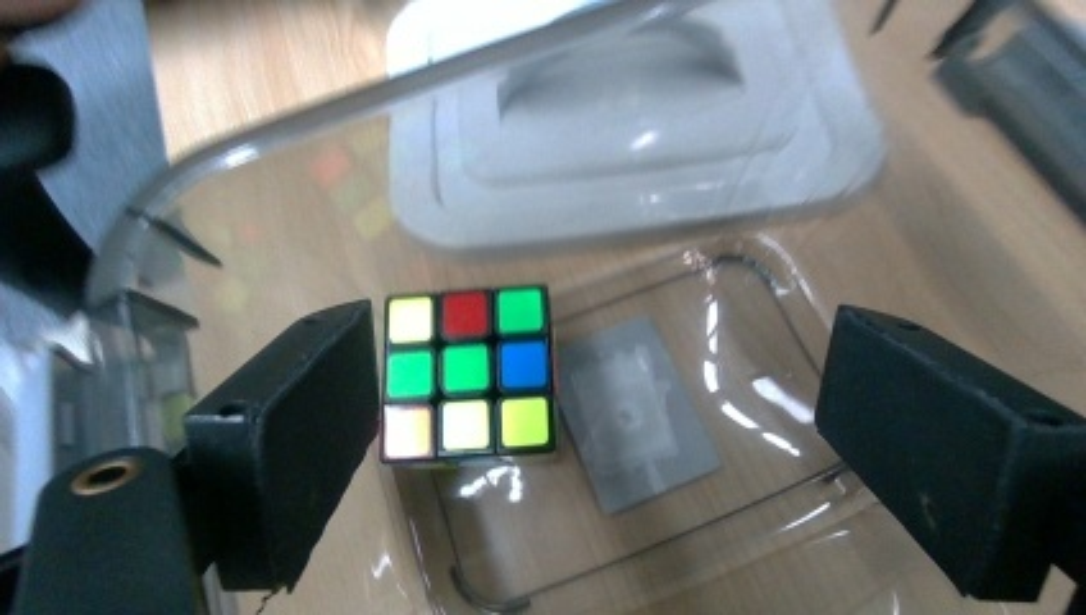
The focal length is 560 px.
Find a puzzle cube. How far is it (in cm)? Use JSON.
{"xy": [470, 375], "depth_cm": 17.8}
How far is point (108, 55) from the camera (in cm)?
121.3
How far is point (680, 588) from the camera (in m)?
0.208
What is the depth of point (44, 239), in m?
0.436
